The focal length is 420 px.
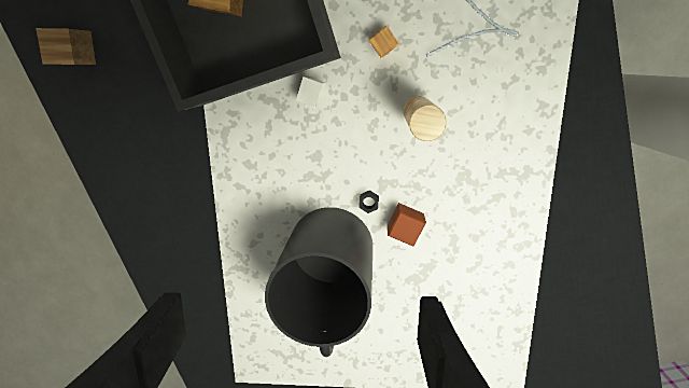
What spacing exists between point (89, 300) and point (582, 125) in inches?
67.53

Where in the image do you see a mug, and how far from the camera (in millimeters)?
(322, 283), 450 millimeters

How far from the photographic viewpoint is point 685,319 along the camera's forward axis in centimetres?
139.3

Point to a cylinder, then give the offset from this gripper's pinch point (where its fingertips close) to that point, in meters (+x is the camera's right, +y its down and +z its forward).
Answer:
(424, 119), offset (0.078, -0.103, 0.161)

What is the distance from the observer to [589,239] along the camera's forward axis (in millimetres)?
423

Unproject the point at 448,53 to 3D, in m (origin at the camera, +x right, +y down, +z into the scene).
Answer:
(0.095, -0.128, 0.379)

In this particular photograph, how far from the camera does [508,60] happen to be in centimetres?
37.7

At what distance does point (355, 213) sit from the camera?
43.3 centimetres

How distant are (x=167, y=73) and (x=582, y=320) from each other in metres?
0.482

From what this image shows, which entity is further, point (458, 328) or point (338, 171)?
point (458, 328)

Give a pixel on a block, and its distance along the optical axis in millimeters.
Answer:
(383,41), 362 millimeters

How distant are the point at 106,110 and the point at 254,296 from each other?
0.250m

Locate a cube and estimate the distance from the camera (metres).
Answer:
[406,224], 0.402 metres

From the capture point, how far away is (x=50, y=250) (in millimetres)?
1503

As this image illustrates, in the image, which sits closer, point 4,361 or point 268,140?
point 268,140

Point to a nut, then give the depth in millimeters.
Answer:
(371,207), 422 millimeters

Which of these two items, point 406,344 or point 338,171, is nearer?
point 338,171

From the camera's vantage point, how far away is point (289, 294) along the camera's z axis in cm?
39.7

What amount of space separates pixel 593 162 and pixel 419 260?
194 millimetres

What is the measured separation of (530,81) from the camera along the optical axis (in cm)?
38.1

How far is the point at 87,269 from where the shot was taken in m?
1.515

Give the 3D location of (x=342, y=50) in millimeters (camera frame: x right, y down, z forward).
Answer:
(-1, -133, 385)
